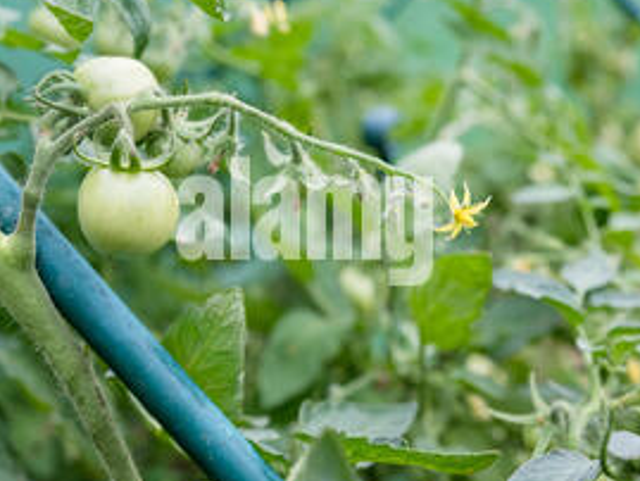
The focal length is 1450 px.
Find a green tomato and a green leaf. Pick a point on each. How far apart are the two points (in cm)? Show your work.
Green tomato: at (127, 210), depth ≈ 51.8 cm
Green leaf: at (419, 455), depth ≈ 53.5 cm
Gap in the image plane ≈ 13.9 cm
Depth gap = 53.5 − 51.8 = 1.7 cm
Distance = √(gap in the image plane² + depth gap²) = √(13.9² + 1.7²) = 14.0 cm
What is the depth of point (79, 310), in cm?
52.3
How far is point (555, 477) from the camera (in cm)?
52.7
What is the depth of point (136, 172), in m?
0.520
